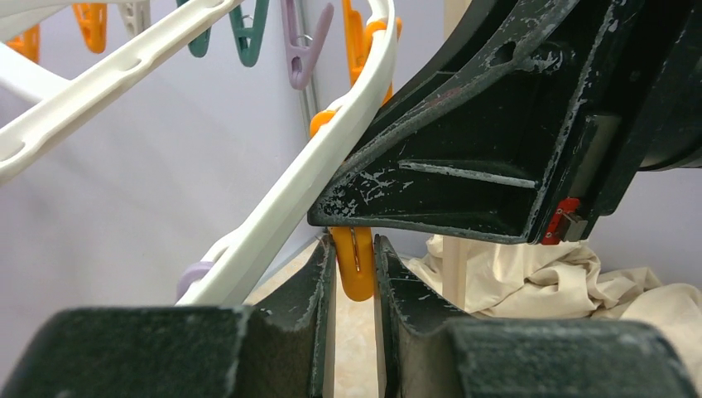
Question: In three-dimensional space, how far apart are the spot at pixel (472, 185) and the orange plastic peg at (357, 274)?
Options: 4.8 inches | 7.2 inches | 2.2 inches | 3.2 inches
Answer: 2.2 inches

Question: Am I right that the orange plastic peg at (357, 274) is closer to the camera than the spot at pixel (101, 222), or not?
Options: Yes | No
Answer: Yes

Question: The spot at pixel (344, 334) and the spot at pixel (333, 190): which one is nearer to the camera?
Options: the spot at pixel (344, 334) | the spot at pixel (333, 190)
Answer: the spot at pixel (333, 190)

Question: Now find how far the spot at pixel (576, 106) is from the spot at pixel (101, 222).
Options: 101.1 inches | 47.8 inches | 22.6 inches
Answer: 22.6 inches

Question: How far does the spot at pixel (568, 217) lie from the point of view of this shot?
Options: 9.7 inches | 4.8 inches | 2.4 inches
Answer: 4.8 inches

